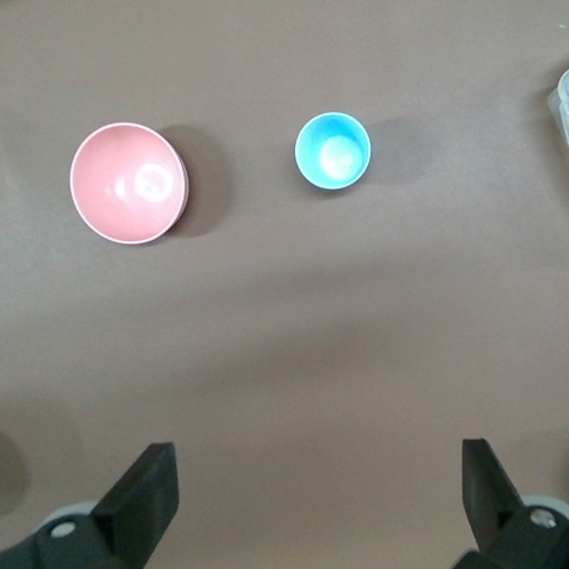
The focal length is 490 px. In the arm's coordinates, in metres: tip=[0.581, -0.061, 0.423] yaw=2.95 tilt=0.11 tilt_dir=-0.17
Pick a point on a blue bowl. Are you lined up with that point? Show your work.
Blue bowl: at (332, 147)
Spot straight below the gripper: (380, 277)
Error right in the picture ~ -0.054 m
Error up in the picture ~ 0.153 m
Picture right, in the arm's axes = (cos(yaw), sin(yaw)) = (cos(2.95), sin(2.95)) = (-0.982, 0.190)
Picture up, in the arm's axes = (-sin(yaw), cos(yaw)) = (-0.190, -0.982)
Move = error right * picture right + error up * picture up = -0.054 * (-0.982, 0.190) + 0.153 * (-0.190, -0.982) = (0.024, -0.161) m
New position = tip + move = (0.581, -0.061) + (0.024, -0.161) = (0.605, -0.222) m
Length of the move = sqrt(0.024**2 + (-0.161)**2) = 0.163 m
Lined up (within 0.02 m)? 0.163 >= 0.02, so no
